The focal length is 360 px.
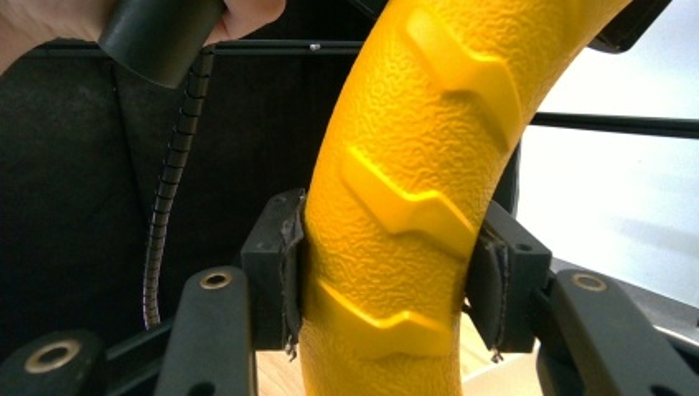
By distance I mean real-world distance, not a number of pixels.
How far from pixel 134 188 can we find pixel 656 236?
1.798 m

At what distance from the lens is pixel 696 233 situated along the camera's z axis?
49.69 inches

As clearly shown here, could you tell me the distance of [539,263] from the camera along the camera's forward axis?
0.070 metres

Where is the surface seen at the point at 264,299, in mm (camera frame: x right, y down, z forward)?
(-17, 20, 70)

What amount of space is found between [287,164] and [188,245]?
39.9 centimetres

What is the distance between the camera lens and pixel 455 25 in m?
0.058

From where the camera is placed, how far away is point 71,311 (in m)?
0.917

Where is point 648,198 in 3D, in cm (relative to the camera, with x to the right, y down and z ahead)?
(113.7, 0.5, 134.8)

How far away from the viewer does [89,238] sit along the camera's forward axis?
905 millimetres

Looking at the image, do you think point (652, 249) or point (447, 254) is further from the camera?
point (652, 249)

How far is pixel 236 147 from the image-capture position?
1.096m

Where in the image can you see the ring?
(412, 165)

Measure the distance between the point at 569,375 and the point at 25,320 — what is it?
1.171m

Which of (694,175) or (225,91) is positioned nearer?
(225,91)

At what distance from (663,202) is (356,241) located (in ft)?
5.593

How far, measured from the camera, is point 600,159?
144.4cm

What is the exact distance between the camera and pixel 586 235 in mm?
1551

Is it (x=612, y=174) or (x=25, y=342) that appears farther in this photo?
(x=612, y=174)
